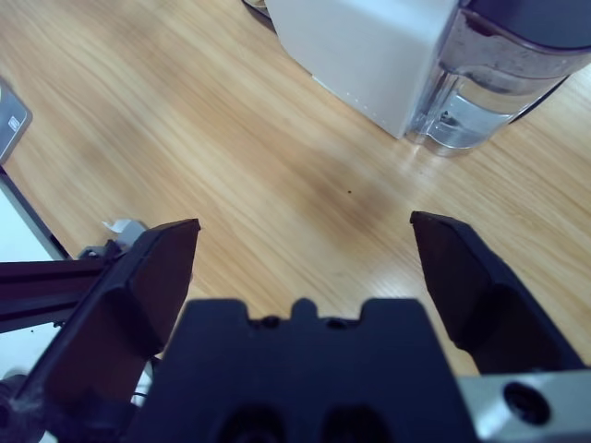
Pixel (448, 279) closer than pixel (511, 41)?
Options: No | Yes
=> Yes
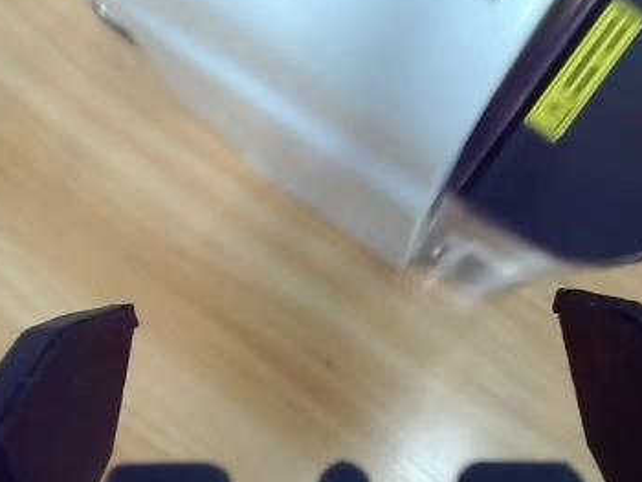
Pixel (496, 116) closer than pixel (123, 284)?
Options: No | Yes
=> Yes
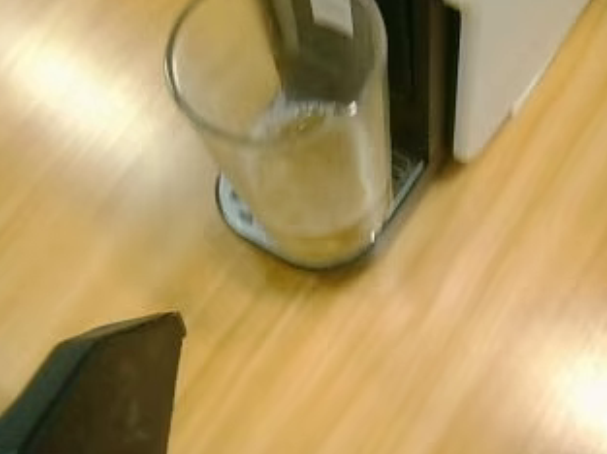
Pixel (22, 443) closer than pixel (161, 328)?
Options: No | Yes
=> Yes
